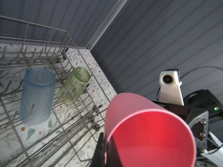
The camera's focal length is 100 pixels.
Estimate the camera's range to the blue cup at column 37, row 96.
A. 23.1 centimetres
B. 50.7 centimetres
A

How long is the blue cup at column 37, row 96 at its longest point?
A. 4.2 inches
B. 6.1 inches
B

